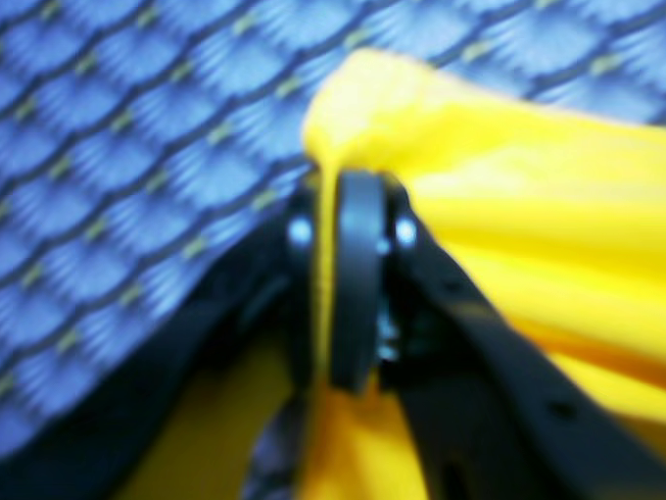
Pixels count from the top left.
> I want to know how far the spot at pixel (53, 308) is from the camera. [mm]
185 mm
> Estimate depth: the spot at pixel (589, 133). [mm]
150 mm
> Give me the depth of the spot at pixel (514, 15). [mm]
164 mm
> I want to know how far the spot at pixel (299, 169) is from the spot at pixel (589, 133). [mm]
87 mm
